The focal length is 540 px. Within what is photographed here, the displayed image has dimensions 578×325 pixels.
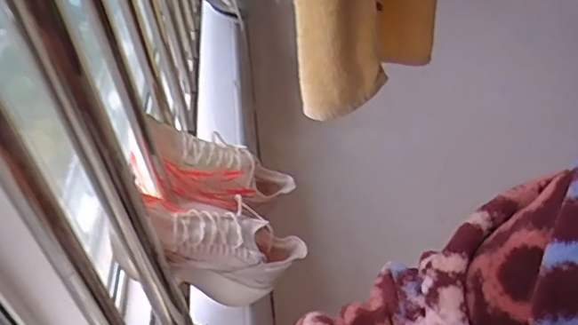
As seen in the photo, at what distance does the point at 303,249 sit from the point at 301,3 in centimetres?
33.3

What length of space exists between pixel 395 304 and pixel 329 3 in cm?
45.2

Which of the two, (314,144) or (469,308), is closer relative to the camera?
(469,308)

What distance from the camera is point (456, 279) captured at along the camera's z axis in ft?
0.94

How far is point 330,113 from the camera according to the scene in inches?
31.33

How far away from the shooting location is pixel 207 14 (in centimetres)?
145.0

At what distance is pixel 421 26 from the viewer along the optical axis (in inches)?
37.56

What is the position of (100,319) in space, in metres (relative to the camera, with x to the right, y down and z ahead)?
(-0.153, 0.128, 0.437)

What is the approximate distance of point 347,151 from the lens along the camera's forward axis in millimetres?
1760

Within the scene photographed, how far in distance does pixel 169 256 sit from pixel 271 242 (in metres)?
0.17

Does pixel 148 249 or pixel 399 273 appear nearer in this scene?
pixel 399 273

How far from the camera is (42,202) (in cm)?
35.3

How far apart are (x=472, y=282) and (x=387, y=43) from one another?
792mm

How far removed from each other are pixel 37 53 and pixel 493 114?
114.4cm

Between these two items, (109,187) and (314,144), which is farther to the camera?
(314,144)

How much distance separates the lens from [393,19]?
968 mm

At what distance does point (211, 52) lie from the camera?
4.892ft

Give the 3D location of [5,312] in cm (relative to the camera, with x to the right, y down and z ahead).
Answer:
(-25.7, 13.6, 48.8)

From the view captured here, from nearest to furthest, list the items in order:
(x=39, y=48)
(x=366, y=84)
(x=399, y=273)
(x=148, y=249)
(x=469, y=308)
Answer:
(x=469, y=308) → (x=399, y=273) → (x=39, y=48) → (x=148, y=249) → (x=366, y=84)

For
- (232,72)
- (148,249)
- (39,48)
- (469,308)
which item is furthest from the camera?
(232,72)

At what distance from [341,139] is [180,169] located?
1.05 metres

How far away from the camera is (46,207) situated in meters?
0.36

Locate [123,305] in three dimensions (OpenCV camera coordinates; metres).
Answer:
(-0.232, 0.200, 0.754)
